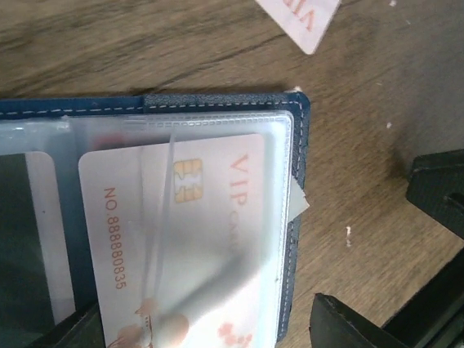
> If this image were rotated 180 degrees, on which side of the white VIP card at pixel 305,20 would the white credit card at pixel 178,263 be, left or right?
Right.
> If the white VIP card at pixel 305,20 were knocked straight sideways toward the farther of the photo's left and right edges, which edge would it head for, left or right?
Left.
